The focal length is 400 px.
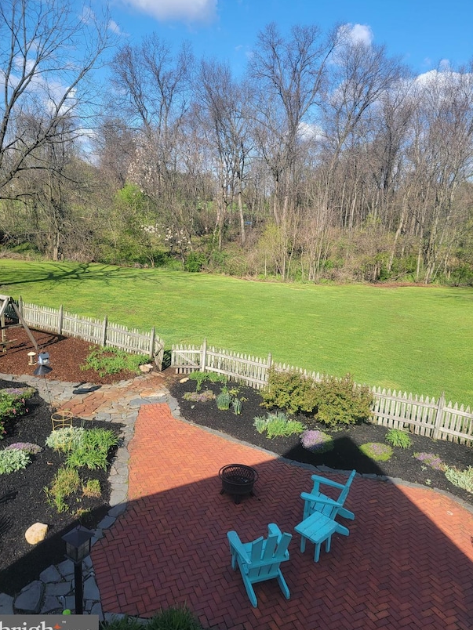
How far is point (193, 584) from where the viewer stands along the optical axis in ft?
17.0

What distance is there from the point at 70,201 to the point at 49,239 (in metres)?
8.96

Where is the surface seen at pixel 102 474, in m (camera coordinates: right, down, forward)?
(-2.48, 2.96, 7.46)

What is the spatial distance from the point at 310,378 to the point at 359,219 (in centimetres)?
4173

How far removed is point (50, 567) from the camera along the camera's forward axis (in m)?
5.22

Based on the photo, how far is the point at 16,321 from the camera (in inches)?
677

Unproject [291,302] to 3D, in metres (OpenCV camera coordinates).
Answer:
(3.77, -0.89, 27.49)

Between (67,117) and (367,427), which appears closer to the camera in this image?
(367,427)

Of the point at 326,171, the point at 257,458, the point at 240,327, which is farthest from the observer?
the point at 326,171

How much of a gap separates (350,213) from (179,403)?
1773 inches

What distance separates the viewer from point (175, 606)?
482cm

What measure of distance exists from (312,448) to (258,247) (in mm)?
32646

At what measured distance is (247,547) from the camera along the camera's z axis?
5.35 metres

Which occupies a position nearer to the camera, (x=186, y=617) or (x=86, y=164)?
(x=186, y=617)

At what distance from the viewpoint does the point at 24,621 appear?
4230 millimetres

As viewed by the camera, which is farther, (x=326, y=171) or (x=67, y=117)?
(x=326, y=171)

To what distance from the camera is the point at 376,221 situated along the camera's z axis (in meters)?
43.8

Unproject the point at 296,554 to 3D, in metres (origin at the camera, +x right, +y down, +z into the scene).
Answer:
(0.89, 3.52, 5.88)

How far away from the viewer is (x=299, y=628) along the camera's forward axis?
4.68 m

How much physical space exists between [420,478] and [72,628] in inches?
263

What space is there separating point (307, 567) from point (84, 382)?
831cm

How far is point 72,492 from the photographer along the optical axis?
6.75m

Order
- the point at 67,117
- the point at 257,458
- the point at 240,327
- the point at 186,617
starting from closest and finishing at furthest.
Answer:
the point at 186,617
the point at 257,458
the point at 240,327
the point at 67,117
